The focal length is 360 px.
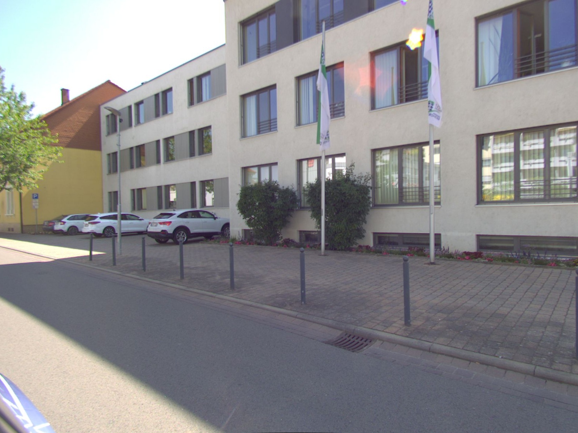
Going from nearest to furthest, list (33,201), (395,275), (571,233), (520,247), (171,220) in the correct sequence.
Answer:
1. (395,275)
2. (571,233)
3. (520,247)
4. (171,220)
5. (33,201)

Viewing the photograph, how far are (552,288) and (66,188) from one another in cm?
3415

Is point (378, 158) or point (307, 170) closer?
point (378, 158)

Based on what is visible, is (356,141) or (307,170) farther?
(307,170)

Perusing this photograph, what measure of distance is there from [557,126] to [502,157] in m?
1.43

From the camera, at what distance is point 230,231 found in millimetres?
17249

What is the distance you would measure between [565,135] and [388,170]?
4951mm

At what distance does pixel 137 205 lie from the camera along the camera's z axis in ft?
94.7

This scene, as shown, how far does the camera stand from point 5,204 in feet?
104

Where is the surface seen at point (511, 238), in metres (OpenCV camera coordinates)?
(6.29, 0.59, 10.01)

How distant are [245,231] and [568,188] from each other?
12079 mm

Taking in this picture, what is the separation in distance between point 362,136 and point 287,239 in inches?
198

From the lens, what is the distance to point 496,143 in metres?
10.2

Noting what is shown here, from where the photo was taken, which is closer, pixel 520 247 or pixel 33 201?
pixel 520 247

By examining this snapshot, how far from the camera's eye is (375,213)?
1217cm

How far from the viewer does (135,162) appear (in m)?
28.9

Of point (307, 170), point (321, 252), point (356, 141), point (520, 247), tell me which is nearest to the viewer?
point (520, 247)

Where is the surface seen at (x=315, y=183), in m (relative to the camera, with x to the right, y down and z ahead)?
(0.89, -1.09, 12.00)

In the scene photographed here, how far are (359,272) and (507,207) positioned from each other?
4.73 m

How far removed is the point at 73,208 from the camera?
1229 inches

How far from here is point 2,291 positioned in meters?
7.41

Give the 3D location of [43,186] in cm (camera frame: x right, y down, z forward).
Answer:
(-1979, -241, 2964)

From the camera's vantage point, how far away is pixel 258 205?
13447mm
